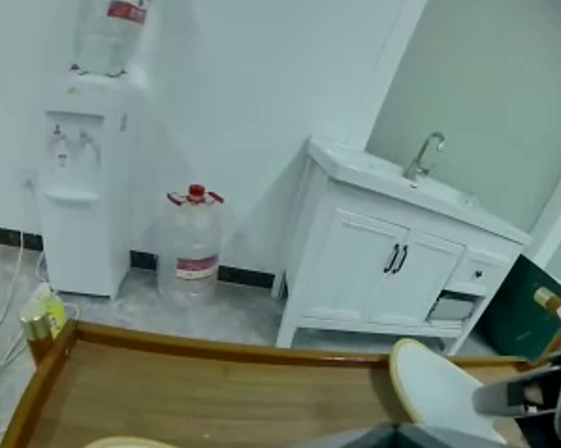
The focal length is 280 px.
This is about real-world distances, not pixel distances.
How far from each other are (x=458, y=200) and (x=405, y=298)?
637 mm

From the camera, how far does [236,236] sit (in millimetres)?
1464

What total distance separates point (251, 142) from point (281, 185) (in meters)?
0.233

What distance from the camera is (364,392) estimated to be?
0.818 feet

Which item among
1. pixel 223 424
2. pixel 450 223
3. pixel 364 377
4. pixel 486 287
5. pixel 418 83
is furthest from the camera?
pixel 418 83

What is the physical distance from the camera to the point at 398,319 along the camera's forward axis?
110.3cm

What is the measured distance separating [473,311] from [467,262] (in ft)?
1.138

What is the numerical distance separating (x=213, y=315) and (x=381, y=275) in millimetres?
772

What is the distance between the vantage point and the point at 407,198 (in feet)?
2.850

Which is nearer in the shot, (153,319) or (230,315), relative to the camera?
(153,319)

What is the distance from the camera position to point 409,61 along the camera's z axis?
1239 millimetres

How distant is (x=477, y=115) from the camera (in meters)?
1.315

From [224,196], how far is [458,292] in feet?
3.841

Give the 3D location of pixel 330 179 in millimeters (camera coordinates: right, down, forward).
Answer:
(145, -136, 865)

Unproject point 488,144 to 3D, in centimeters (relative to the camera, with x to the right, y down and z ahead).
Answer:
(116.2, -53.9, 137.2)

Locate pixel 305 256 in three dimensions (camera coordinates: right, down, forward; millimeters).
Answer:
(83, 110, 968)

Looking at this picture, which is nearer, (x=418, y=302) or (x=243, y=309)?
(x=418, y=302)

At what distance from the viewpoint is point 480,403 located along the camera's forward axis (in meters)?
0.166

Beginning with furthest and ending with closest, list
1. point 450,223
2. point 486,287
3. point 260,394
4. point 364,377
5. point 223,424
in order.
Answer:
1. point 486,287
2. point 450,223
3. point 364,377
4. point 260,394
5. point 223,424

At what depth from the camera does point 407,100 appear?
1307 millimetres

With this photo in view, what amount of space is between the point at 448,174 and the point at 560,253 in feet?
4.974

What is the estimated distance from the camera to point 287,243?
138.8cm

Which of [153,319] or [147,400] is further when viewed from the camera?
[153,319]
